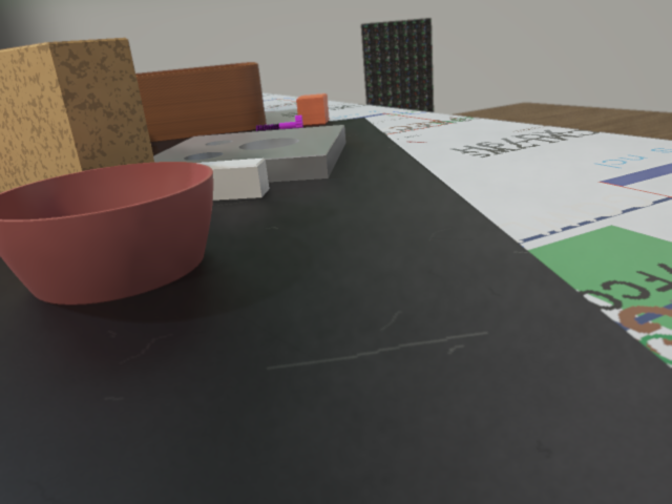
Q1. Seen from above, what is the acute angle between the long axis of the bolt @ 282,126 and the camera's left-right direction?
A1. 1 deg.

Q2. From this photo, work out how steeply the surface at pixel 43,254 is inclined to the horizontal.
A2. 75 deg.

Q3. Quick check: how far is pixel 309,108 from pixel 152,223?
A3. 13.0 inches.

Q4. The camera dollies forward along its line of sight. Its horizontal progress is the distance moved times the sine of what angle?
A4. 69 deg.

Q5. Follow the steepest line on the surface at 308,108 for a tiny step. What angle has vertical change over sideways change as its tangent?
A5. 90 deg.

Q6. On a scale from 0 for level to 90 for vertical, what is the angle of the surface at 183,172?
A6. 81 deg.

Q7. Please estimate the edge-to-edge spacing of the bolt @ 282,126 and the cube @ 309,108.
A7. 1.5 inches.

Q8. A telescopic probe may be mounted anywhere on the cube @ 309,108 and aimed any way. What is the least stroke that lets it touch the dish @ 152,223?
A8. 10.7 inches.

